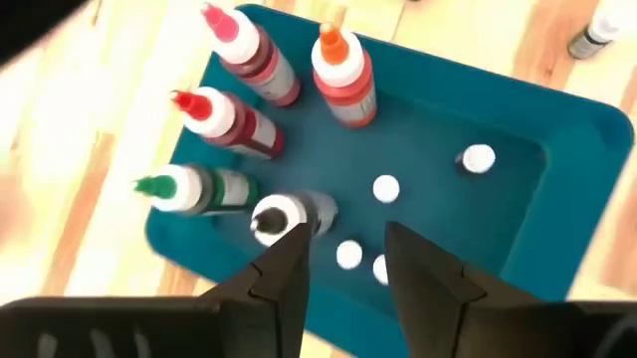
distance from fingertips to the teal tray located at 512,218:
182 mm
side shift to align with the white cap located at 350,250:
10 mm right
hand-cam up/down offset from the gripper's centerline to the white cap located at 350,250:
64 mm down
TCP to the white cap located at 350,250 along tool axis:
96 mm
